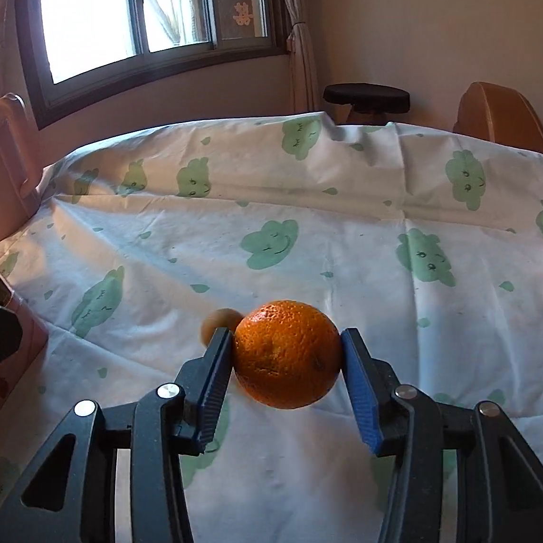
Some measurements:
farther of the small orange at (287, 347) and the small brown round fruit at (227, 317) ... The small brown round fruit
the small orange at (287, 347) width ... 4.2 cm
